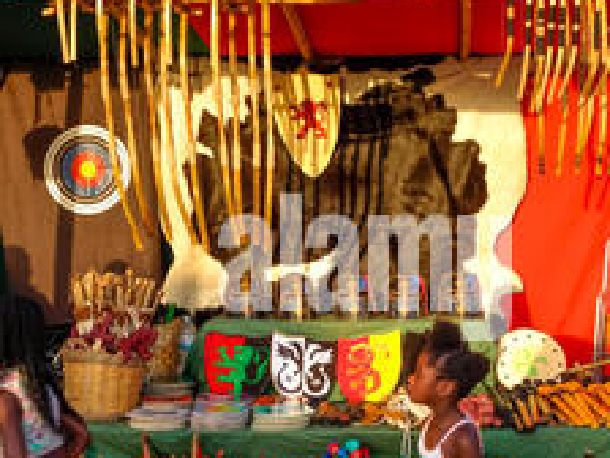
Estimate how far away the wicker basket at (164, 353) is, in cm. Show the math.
Edges: (167, 322), (162, 382)
Physical span ≈ 32.9 cm
Span in the image = √((167 − 162)² + (382 − 322)²) = 60 px
Focal length ≈ 1010 px
Depth = focal length × physical span / span in the image = 1010 × 32.9 / 60 = 553.8 cm
